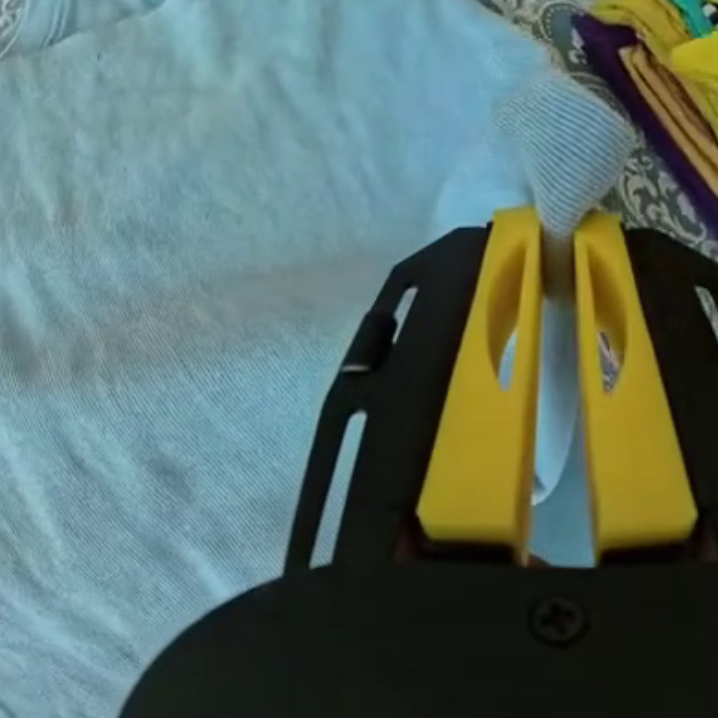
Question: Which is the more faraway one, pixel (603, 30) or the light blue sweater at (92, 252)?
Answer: pixel (603, 30)

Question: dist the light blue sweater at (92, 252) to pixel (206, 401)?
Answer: 10.9 centimetres

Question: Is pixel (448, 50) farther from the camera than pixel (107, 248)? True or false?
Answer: true

